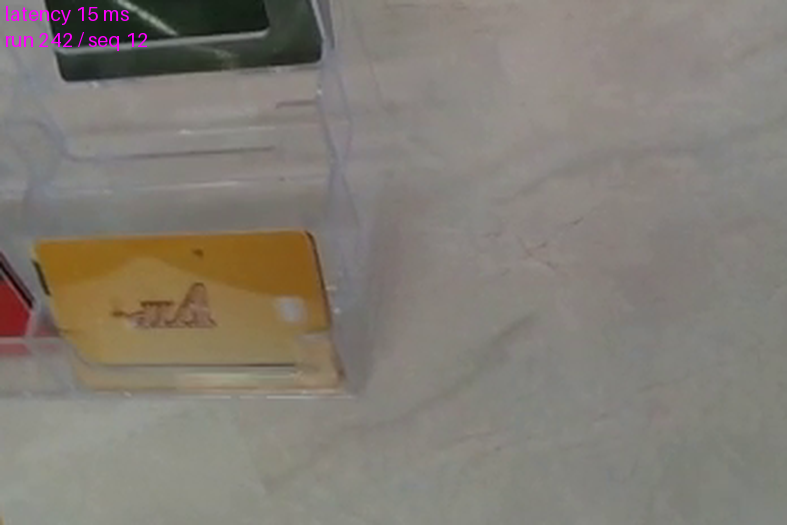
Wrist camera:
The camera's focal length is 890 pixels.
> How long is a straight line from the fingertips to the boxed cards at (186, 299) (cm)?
18.0 cm
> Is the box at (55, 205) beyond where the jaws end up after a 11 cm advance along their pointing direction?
Yes
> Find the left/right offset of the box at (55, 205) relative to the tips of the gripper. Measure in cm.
14.5 cm to the left
